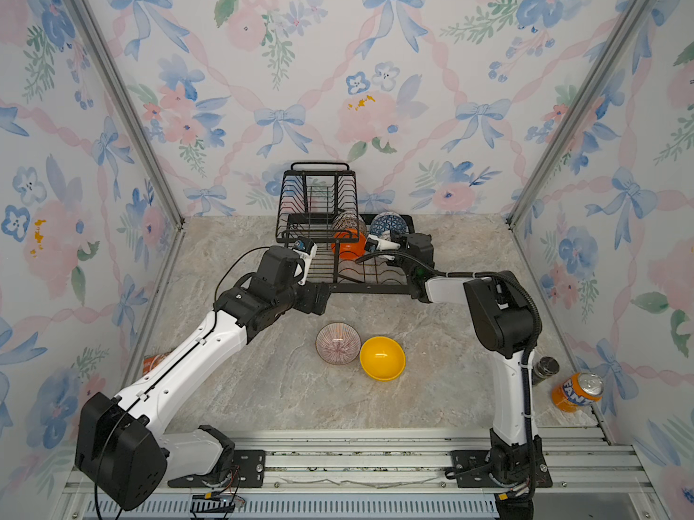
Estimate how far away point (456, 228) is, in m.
1.22
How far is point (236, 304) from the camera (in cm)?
55.3
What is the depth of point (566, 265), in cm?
100.6
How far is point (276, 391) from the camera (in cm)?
86.1
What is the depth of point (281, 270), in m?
0.59
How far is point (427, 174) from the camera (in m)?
1.13
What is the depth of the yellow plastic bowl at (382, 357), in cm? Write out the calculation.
Edges: (359, 357), (405, 357)
Real span ≈ 11.5 cm
Span in the image = 405 − 359 = 46 px
Focal length ≈ 350 px
Depth = focal length × real span ÷ span in the image = 350 × 11.5 ÷ 46 = 87.5 cm
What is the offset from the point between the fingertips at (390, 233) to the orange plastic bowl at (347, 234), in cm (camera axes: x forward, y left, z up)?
-22.3, 14.4, -1.7
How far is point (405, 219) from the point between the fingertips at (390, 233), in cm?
9.3
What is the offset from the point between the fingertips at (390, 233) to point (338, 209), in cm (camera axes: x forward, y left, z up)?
7.2, 15.5, 8.2
